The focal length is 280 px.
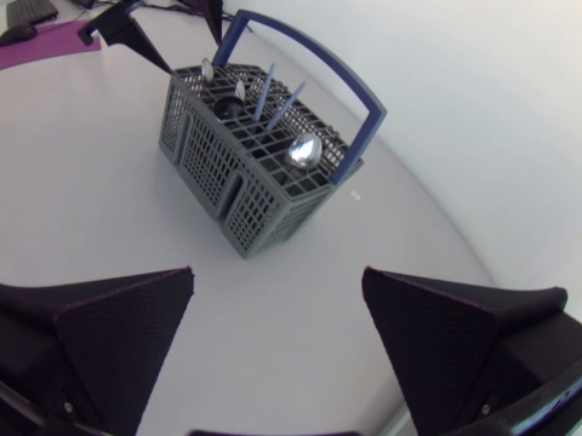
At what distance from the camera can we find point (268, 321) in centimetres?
28.4

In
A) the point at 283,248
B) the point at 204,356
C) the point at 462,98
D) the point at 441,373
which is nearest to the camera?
the point at 441,373

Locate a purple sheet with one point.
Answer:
(26, 51)

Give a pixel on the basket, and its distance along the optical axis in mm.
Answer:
(250,158), 234 mm

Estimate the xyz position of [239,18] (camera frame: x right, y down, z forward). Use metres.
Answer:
(-0.057, -0.227, 0.251)

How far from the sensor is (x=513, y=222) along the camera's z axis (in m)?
0.522

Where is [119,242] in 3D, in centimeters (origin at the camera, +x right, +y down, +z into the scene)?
(-18.1, 2.9, 25.2)

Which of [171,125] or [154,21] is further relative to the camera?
[154,21]

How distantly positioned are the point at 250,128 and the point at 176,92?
106 mm

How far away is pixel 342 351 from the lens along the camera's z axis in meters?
0.299

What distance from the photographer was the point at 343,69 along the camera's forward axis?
214mm

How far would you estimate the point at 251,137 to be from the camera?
0.253 metres

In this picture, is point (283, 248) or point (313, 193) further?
point (283, 248)

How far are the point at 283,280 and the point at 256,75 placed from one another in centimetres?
27.0

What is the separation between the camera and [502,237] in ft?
1.816

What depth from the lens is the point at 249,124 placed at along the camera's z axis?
0.893ft

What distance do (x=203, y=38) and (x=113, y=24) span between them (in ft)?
1.893

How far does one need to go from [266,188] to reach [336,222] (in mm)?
208

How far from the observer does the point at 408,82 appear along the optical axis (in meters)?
0.589
